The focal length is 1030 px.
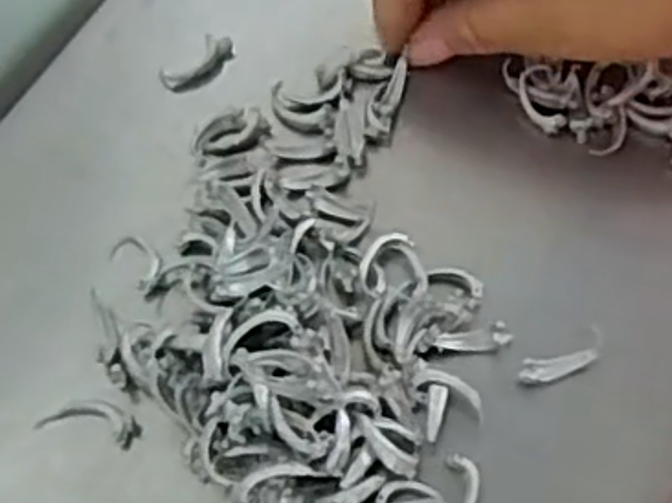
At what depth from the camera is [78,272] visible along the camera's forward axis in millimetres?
293

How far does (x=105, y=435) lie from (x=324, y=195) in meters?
0.087

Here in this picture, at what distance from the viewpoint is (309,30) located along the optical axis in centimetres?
31.9

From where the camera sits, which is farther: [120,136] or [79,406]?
[120,136]

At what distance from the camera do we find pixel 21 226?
303 mm

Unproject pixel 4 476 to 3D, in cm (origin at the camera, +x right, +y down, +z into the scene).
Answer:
(-8.5, 5.7, 27.0)

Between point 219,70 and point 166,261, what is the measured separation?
0.067m

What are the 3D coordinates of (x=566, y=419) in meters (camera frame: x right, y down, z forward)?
(0.061, 0.044, 0.271)

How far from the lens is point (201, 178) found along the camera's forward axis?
0.295m

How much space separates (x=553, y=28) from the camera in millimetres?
267

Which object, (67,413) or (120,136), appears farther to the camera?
(120,136)

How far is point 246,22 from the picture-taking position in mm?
325

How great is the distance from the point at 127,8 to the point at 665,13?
6.75 inches

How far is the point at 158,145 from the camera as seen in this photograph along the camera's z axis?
306 millimetres

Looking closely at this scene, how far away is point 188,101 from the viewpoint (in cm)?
31.2

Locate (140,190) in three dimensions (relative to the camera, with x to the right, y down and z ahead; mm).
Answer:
(-56, -18, 299)

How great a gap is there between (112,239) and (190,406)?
6.1 cm

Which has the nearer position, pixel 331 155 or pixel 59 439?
pixel 59 439

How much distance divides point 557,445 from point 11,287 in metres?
0.157

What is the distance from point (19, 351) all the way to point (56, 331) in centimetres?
1.1

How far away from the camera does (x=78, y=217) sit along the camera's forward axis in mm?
300
